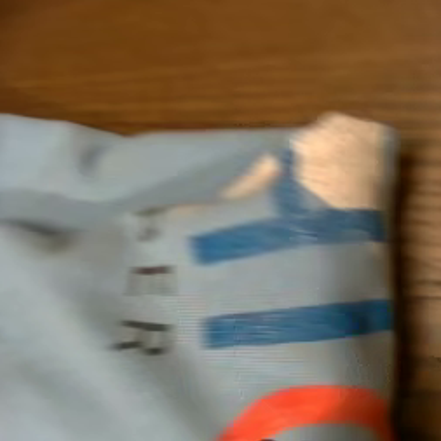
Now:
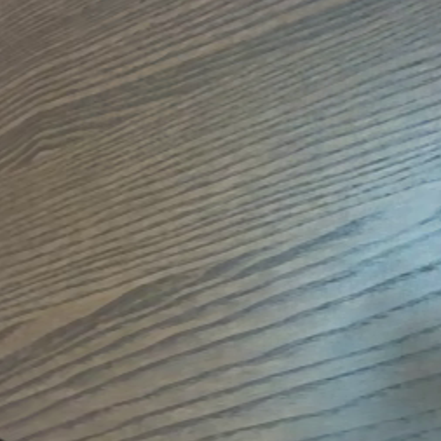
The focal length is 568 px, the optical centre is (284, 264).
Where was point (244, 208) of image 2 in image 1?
out of view
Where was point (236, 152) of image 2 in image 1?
out of view
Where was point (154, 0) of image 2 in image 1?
out of view
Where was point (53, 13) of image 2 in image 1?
out of view
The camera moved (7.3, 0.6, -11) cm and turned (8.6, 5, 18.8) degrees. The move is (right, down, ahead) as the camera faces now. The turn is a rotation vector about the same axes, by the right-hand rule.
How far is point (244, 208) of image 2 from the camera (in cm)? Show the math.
Same point in image 1: out of view, so can't triangulate
Depth by eye ≈ 25.0 cm
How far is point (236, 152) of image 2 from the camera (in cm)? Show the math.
Same point in image 1: out of view, so can't triangulate
Depth by eye ≈ 25.1 cm
